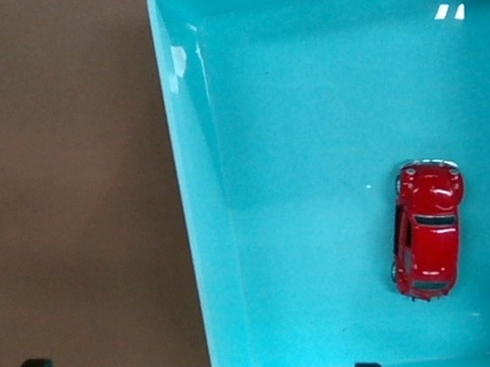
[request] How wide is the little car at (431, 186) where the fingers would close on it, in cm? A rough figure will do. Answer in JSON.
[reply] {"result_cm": 4}
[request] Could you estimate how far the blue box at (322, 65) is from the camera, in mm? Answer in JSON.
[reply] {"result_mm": 385}
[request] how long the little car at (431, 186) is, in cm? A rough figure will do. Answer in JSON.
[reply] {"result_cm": 10}
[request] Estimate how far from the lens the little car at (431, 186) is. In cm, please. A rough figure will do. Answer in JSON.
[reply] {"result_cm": 36}
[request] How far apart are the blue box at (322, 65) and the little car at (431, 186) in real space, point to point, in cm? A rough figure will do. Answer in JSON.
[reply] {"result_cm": 12}
